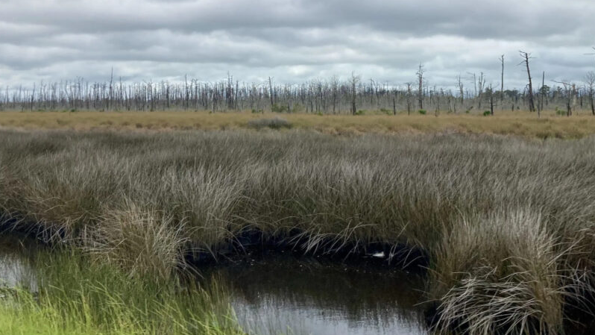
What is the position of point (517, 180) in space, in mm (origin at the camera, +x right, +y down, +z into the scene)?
(3559, 217, 9160)

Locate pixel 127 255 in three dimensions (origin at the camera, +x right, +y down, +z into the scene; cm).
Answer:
(-206, 107, 670)

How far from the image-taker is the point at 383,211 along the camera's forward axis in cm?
852

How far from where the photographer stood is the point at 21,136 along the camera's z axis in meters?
19.8

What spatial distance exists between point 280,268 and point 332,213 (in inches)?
48.2

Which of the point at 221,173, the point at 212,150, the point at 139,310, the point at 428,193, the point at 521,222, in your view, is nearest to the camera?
the point at 139,310

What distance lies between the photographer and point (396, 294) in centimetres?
693

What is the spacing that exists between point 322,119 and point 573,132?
60.5 feet

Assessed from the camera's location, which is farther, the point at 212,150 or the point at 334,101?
the point at 334,101

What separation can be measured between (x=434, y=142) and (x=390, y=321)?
12361mm

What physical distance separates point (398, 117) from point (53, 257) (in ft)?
124

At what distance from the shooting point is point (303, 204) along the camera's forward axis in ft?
29.9

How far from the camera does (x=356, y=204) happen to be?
8.73 m

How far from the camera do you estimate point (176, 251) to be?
7.73 meters

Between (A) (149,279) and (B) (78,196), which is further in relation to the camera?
(B) (78,196)

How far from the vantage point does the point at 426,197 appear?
8296 mm

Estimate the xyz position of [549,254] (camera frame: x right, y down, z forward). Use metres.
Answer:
(2.67, 0.92, 6.03)

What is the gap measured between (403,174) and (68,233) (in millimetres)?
5605

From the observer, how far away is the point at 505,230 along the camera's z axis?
19.5ft

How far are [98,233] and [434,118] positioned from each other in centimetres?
3770

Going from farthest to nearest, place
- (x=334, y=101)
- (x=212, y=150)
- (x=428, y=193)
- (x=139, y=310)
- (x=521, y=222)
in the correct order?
1. (x=334, y=101)
2. (x=212, y=150)
3. (x=428, y=193)
4. (x=521, y=222)
5. (x=139, y=310)

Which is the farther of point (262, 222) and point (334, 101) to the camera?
point (334, 101)

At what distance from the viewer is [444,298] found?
5.75m
